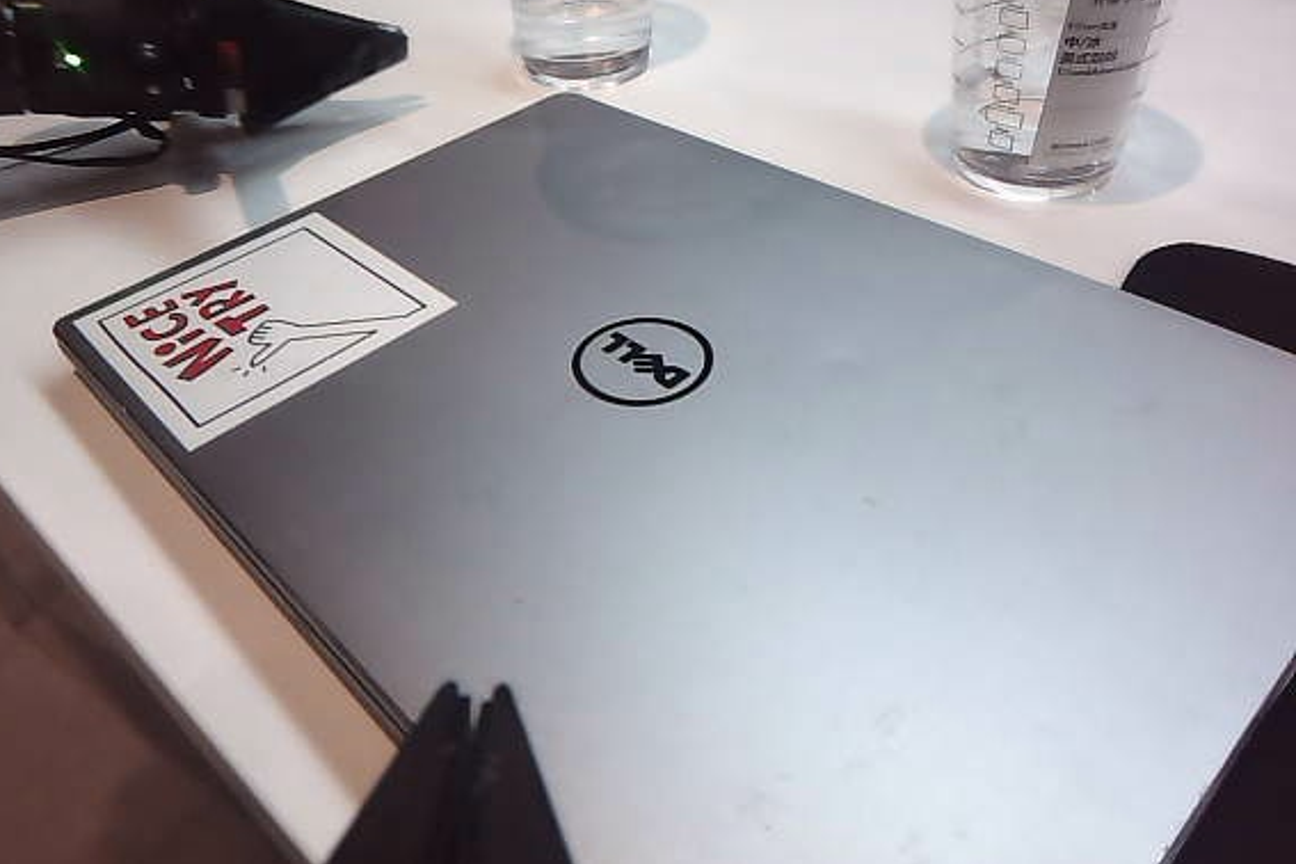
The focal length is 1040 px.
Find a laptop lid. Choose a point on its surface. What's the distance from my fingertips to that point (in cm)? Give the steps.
Where the fingertips would meet: pixel (480, 730), depth ≈ 9.6 cm
Laptop lid: pixel (748, 469), depth ≈ 25.6 cm
Forward = object depth - fingertip depth = 25.6 - 9.6 = 16.0 cm
Right of the fingertips ≈ 5.1 cm
Down from the fingertips ≈ -0.2 cm
Total distance = sqrt(forward^2 + right^2 + down^2) = sqrt(16.0^2 + 5.1^2 + (-0.2)^2) = 16.8 cm
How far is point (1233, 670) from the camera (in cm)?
20.2
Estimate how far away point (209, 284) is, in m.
0.34
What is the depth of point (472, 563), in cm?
24.1
